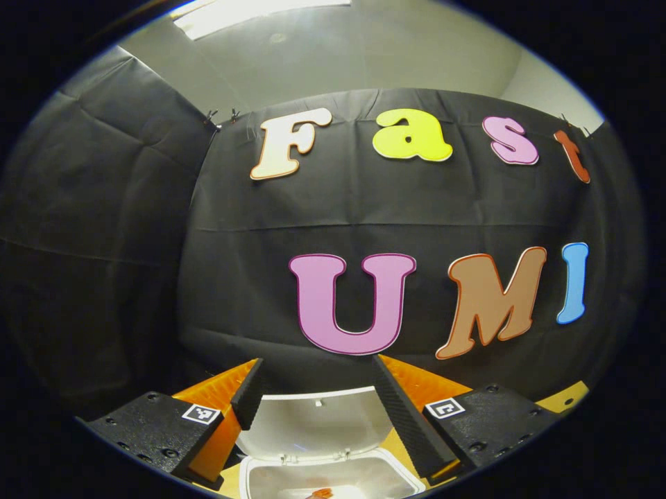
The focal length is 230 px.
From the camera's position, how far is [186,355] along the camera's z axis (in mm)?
550

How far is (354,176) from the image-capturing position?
55.2 centimetres

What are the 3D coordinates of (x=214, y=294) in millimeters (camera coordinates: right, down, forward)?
(-359, 156, 587)

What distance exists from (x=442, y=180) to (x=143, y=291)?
2.838 feet

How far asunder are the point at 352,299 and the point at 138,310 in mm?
579

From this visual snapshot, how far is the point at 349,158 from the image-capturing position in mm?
565

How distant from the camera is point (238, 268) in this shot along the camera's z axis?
23.77 inches

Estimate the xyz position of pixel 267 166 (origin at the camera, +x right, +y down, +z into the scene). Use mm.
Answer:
(-203, -299, 625)

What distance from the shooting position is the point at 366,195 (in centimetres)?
53.5

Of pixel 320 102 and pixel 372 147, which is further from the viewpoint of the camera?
pixel 320 102

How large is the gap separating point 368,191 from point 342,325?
38.8 cm

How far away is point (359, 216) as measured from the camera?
530 mm

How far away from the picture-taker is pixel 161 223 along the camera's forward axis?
1.644 feet

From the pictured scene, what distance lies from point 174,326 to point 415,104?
1.14 m

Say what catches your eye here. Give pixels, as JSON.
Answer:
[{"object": "bin", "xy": [329, 475]}]

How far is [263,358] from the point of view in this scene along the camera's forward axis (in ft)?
1.81

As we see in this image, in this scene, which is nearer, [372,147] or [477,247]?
[477,247]

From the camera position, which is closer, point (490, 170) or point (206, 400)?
point (206, 400)
